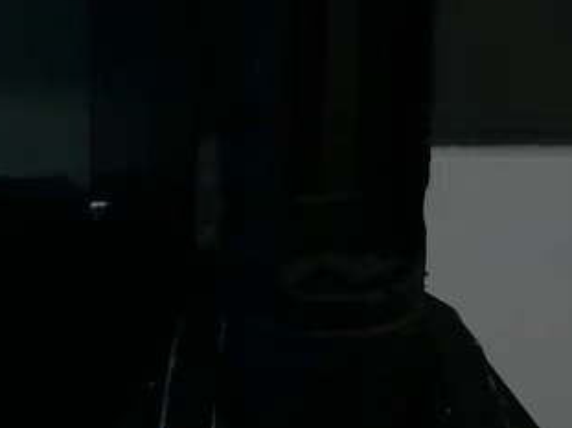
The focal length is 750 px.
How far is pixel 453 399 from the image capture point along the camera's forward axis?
0.074 meters

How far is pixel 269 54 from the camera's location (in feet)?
0.217

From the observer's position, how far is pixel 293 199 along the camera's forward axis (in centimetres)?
7.3

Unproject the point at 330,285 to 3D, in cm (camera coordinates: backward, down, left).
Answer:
(-7.4, 0.7, -0.4)

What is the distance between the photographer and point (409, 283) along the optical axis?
7.6cm

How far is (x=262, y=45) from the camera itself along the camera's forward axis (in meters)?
0.066

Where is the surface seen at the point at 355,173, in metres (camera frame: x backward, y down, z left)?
(-0.075, -0.004, -0.007)

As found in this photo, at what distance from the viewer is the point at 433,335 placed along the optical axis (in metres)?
0.081

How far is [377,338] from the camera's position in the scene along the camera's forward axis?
0.074 metres

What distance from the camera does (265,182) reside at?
0.071m

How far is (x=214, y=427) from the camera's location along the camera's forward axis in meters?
0.069
